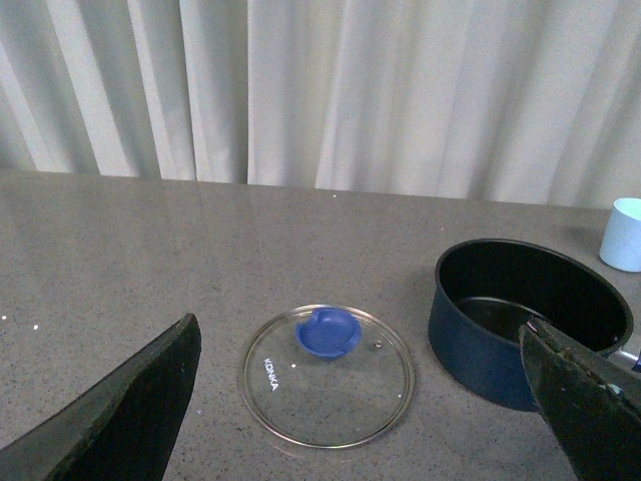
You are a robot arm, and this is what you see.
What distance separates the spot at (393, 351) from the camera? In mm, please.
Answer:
roughly 414 mm
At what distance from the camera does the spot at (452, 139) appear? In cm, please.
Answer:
roughly 68 cm
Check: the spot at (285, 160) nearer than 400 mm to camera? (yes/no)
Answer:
no
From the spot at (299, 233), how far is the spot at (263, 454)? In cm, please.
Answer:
roughly 35 cm
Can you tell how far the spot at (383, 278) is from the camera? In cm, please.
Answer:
roughly 52 cm
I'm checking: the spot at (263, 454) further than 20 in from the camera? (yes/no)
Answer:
no
